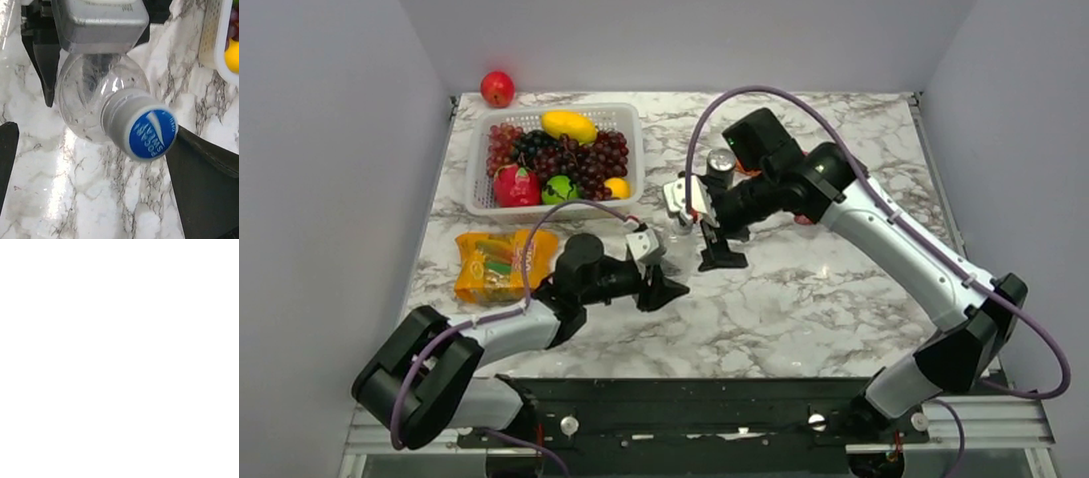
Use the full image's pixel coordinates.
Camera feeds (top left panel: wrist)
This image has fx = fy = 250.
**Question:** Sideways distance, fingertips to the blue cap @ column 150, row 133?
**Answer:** 29 millimeters right

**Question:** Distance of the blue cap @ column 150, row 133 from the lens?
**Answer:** 114 millimeters

